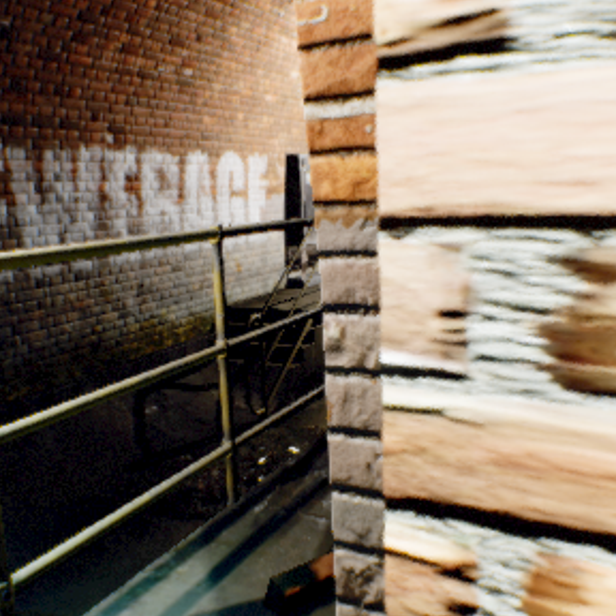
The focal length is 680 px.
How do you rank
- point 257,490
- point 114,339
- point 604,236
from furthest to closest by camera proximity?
1. point 114,339
2. point 257,490
3. point 604,236

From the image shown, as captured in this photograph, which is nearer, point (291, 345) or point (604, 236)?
point (604, 236)

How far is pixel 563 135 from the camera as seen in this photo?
17.9 inches

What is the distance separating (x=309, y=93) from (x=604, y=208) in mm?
612

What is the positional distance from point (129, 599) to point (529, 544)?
2.17 metres

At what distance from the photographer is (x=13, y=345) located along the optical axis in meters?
5.80

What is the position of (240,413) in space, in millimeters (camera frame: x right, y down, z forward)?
(-711, 1104, 7050)

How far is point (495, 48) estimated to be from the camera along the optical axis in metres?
0.46

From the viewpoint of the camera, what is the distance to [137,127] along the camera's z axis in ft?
23.0

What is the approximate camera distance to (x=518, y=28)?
0.46 meters

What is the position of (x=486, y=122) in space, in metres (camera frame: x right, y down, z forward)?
(0.12, -0.12, 0.47)

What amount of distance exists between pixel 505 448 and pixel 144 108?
7.10 m

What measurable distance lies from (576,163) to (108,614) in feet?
7.54

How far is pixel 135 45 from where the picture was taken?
6.54m

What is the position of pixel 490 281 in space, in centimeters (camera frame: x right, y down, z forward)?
(13, -2, 49)

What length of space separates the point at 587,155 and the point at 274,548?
2.47 metres

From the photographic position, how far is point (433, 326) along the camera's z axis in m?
0.51

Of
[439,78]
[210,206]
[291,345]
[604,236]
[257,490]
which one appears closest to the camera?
[604,236]

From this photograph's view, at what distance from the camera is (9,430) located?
1960mm

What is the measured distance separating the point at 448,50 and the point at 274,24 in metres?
8.23

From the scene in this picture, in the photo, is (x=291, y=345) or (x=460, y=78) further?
(x=291, y=345)

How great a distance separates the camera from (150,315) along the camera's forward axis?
24.4 ft

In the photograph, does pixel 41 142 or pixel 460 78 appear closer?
pixel 460 78
